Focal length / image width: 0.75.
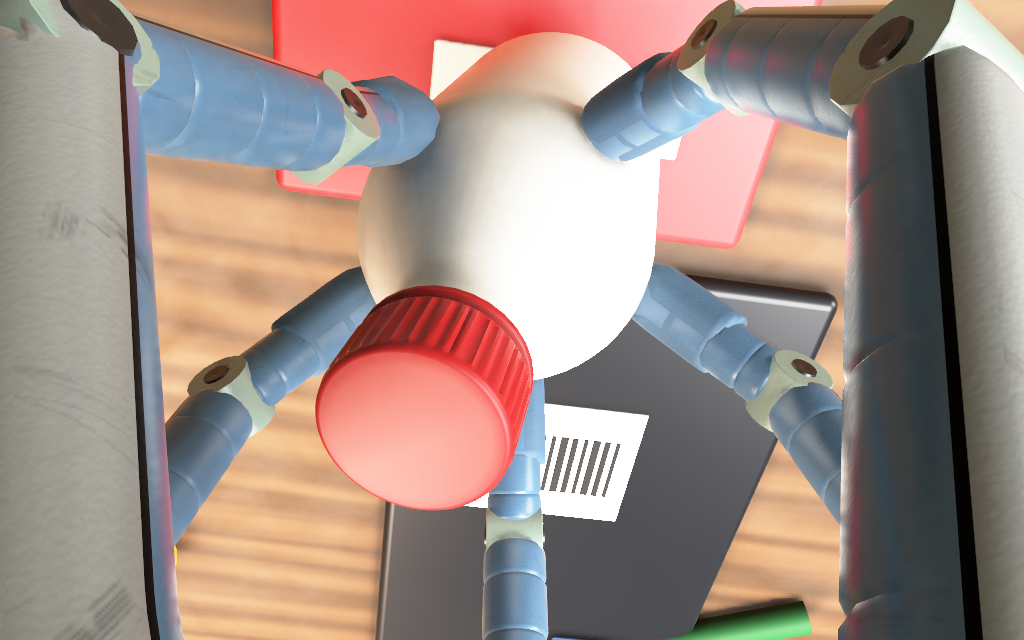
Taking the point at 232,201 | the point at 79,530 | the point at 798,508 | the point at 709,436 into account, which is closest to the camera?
the point at 79,530

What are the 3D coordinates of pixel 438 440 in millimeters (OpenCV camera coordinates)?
(-11, 17, 111)

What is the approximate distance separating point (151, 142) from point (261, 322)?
10.45 inches

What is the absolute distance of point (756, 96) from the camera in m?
0.101

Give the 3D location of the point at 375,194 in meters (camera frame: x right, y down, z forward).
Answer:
(-0.028, -0.025, 0.157)

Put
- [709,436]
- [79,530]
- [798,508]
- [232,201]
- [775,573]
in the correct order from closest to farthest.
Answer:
[79,530], [232,201], [709,436], [798,508], [775,573]

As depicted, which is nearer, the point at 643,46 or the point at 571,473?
the point at 643,46

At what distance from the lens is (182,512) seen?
13.2cm

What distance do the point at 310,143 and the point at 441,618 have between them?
1.248 feet

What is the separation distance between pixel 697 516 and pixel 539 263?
286mm

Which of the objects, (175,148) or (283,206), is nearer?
(175,148)

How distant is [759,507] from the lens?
399mm

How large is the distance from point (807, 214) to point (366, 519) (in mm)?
261

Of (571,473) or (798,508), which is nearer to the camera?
(571,473)

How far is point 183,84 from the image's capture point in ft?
0.264

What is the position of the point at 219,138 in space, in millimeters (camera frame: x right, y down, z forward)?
(-34, -21, 89)

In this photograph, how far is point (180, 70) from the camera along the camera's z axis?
8.0 centimetres

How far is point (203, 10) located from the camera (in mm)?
265

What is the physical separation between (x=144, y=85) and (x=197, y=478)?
8.3 cm

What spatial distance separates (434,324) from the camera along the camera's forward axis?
109 millimetres

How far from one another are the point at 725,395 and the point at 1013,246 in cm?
29.8

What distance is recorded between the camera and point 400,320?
0.112m

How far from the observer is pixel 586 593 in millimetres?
421
